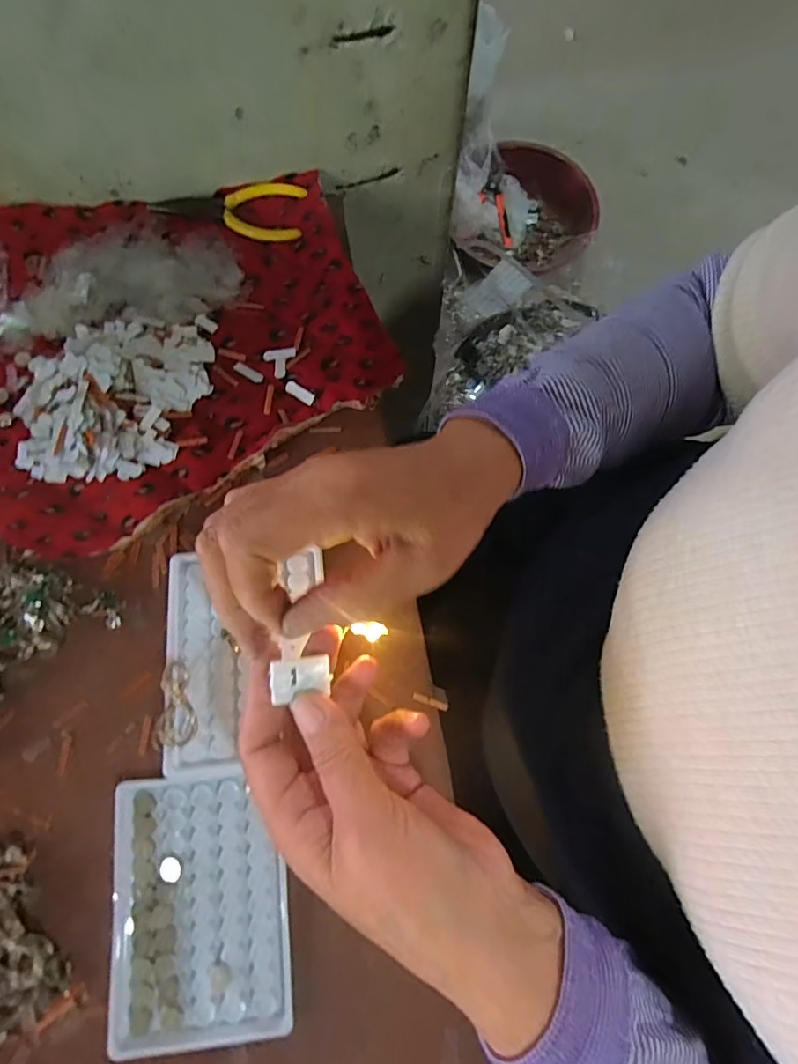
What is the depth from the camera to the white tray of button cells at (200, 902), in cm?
28.5
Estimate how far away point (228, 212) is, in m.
0.400
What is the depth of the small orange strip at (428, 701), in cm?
31.5
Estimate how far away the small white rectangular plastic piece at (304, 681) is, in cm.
23.8
